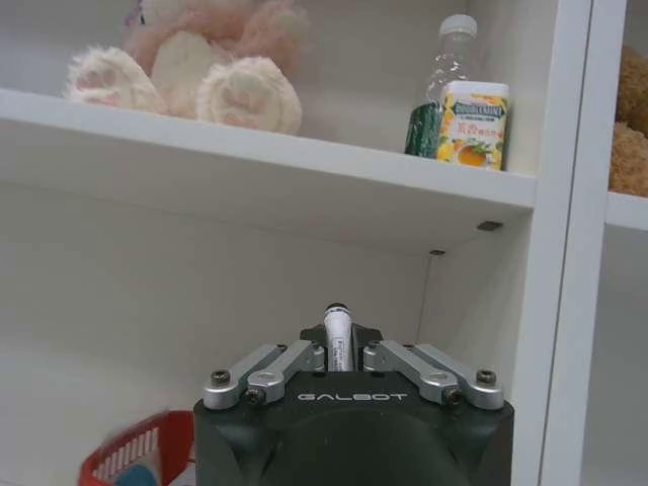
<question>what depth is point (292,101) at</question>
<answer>It's roughly 27.5 cm from the lens.</answer>
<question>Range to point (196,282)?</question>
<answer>Point (196,282) sits about 45.2 cm away.</answer>
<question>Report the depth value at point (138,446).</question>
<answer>35.3 cm or so.</answer>
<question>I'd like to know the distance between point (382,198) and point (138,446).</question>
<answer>I get 30.9 cm.</answer>
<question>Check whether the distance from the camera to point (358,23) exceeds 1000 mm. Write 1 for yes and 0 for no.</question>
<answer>0</answer>
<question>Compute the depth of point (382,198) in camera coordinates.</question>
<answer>Roughly 24.8 cm from the viewpoint.</answer>
